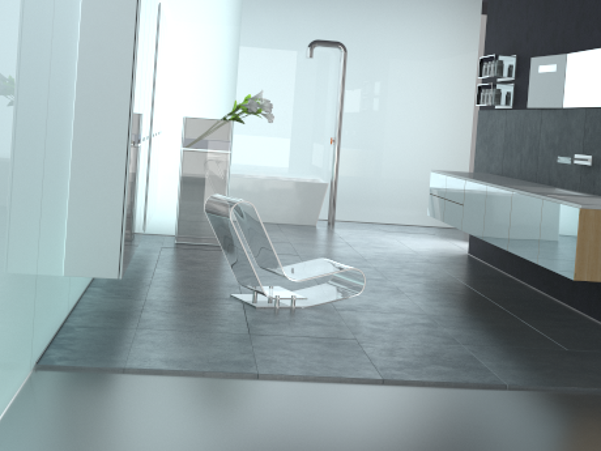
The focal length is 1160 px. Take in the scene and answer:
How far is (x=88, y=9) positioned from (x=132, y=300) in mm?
2594

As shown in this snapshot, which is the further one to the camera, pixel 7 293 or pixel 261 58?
pixel 261 58

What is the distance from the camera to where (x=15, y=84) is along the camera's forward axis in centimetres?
543

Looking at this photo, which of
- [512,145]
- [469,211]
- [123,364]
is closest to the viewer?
[123,364]

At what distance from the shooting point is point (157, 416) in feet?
19.7

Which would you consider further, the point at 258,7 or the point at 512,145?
the point at 258,7

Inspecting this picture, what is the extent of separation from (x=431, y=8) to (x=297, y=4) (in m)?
2.17

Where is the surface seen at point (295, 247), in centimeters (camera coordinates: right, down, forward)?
(-5, 27, 1422)

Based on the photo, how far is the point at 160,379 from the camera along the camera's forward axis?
269 inches

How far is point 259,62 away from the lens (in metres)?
18.3

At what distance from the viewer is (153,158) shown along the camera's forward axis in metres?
12.1

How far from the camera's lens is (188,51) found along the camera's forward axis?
14.4 m

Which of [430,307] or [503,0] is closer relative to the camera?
[430,307]

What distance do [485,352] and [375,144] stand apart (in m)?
10.5

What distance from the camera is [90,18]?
7915 millimetres

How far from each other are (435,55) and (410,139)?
1407 millimetres

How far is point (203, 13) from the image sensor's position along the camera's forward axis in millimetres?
14345

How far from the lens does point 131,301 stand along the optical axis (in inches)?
370

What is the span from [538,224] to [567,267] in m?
0.86

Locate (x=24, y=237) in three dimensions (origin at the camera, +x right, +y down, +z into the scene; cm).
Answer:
(-143, 6, 611)

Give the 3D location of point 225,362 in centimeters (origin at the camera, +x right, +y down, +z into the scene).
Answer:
(-46, 85, 731)

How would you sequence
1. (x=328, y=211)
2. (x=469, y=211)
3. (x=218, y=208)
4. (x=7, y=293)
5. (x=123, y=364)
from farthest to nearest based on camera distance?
(x=328, y=211) > (x=469, y=211) > (x=218, y=208) > (x=123, y=364) > (x=7, y=293)

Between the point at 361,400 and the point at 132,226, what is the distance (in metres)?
3.02
